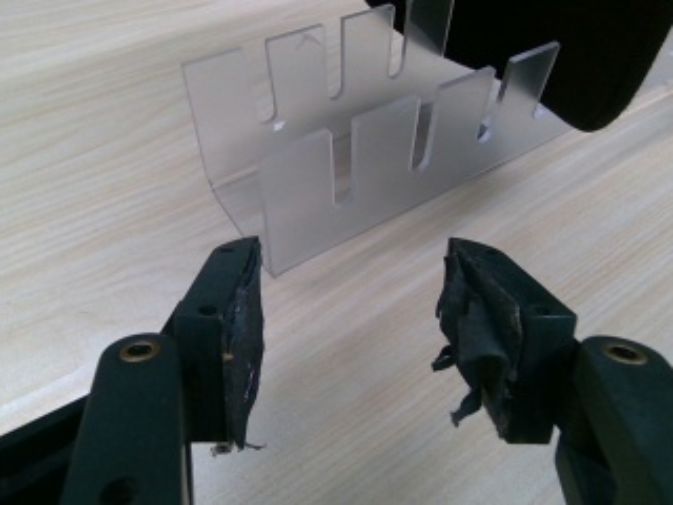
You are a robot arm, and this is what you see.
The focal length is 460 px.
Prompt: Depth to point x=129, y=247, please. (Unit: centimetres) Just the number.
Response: 20.7

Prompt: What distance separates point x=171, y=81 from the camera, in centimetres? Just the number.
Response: 29.0

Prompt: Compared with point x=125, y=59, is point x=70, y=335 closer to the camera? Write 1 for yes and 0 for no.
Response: 1

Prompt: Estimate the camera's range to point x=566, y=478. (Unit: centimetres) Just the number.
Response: 7.4

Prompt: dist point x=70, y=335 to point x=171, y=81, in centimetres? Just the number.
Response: 18.3

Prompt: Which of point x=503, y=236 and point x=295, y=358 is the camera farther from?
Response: point x=503, y=236

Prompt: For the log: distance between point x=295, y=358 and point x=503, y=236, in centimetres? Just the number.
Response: 11.6

